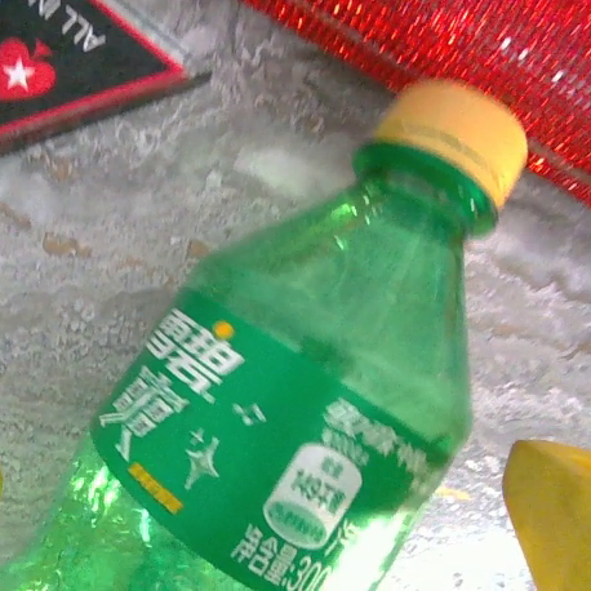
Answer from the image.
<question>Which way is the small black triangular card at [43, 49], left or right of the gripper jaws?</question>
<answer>Left.</answer>
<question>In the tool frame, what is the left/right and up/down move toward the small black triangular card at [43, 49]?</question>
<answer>50 mm left; 70 mm up.</answer>
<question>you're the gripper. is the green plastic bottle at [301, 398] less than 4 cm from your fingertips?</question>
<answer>Yes.</answer>
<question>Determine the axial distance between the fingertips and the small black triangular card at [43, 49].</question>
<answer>64 mm.</answer>
